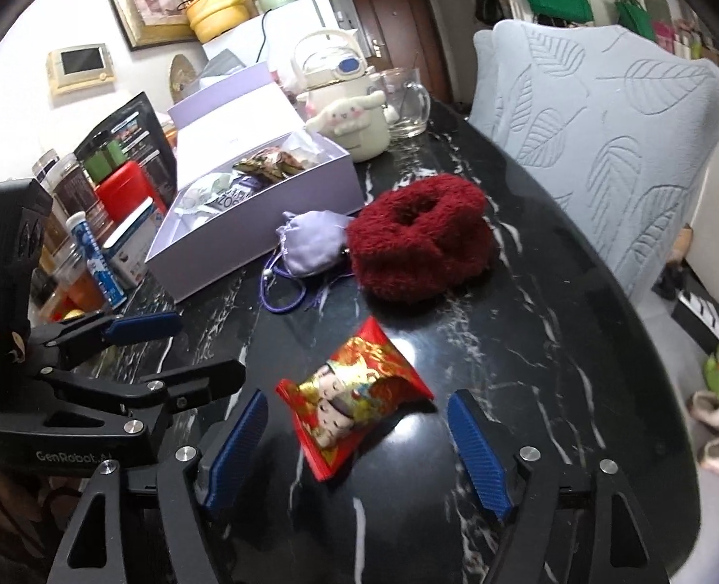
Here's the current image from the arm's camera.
**Tell me how far into the scene the red snack packet at (x=359, y=393) sits, measured from the camera. Report lengths in centimetres.**
12.2

**What's the distance to pixel (x=358, y=388) from the camera position? Report lengths in centimetres.**
12.2

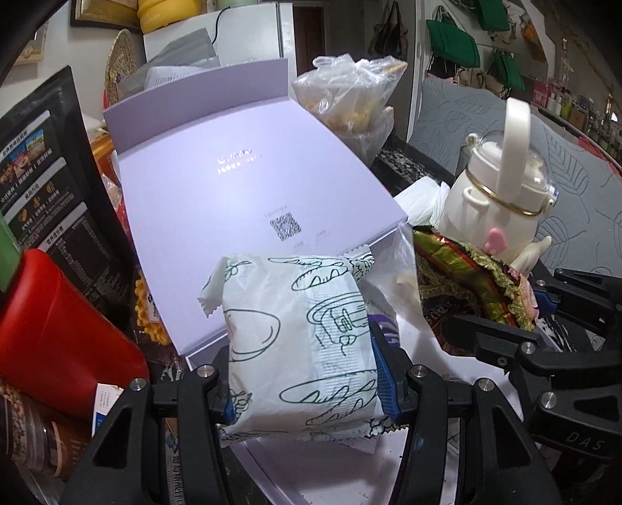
**Tell me how far into the scene the white packet at (x=296, y=342) sits, measured from the camera. Report lengths in centimetres.**
6.8

**What's the distance to the open lilac box at (x=249, y=187) from the camera position? Report lengths in centimetres.**
18.5

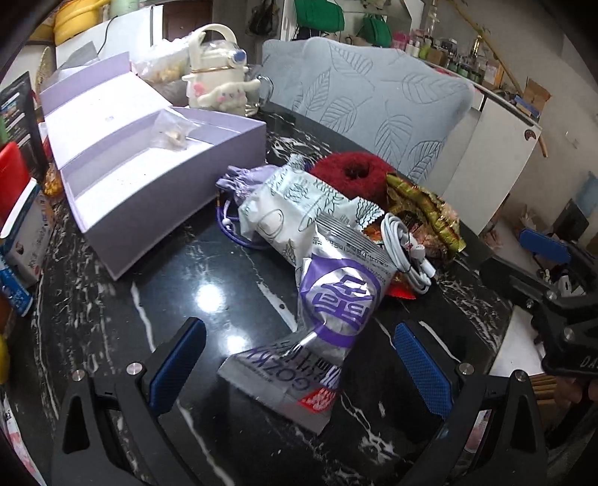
**Tell me how far into the scene the black marble table at (x=209, y=284) sits, measured from the camera. Report lengths in centimetres.**
16.6

**What's the distance to the silver-purple snack packet at (x=333, y=310) from the camera position? Report lengths in centimetres.**
11.2

